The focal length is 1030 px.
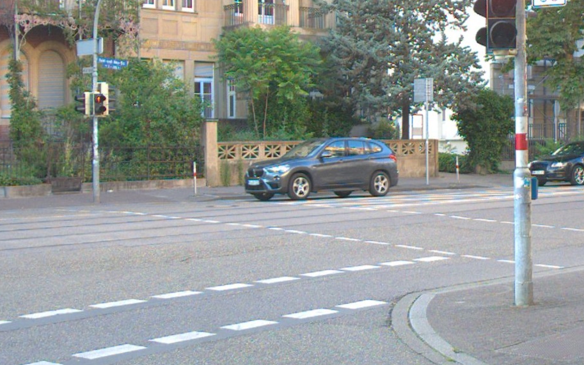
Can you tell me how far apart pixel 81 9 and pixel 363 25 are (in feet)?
33.7

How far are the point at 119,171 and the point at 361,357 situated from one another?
2529 centimetres

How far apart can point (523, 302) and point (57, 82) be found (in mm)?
29622

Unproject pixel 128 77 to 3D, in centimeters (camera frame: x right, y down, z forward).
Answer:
(-521, -324, 3386)

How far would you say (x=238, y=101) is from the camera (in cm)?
4022

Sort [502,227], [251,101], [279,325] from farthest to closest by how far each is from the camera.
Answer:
[251,101], [502,227], [279,325]

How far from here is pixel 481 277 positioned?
39.0 feet

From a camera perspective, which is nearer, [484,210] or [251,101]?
[484,210]

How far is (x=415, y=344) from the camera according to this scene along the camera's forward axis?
7.93 meters

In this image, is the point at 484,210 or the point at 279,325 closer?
the point at 279,325

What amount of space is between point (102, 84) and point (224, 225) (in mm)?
17032

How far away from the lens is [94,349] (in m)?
8.08

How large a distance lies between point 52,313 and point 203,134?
23964 mm

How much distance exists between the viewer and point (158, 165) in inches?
1291

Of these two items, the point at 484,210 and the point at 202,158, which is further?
the point at 202,158

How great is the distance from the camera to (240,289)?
1094 centimetres

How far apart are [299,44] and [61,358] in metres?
29.2

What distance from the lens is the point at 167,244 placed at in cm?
1564

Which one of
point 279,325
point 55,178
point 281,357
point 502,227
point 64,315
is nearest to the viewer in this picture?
point 281,357

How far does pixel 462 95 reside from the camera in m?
38.5

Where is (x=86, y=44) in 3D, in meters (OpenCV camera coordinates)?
(-6.77, -4.39, 35.09)

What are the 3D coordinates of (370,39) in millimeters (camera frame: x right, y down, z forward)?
(2951, -5154, 38865)

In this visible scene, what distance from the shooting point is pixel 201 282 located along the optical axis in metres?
11.6
